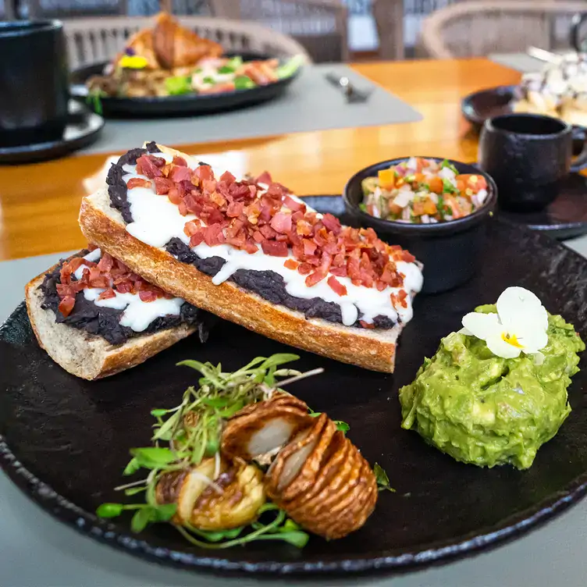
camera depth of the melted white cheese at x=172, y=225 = 0.488 meters
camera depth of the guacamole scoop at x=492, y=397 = 0.413 meters
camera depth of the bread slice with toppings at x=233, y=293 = 0.483 meters
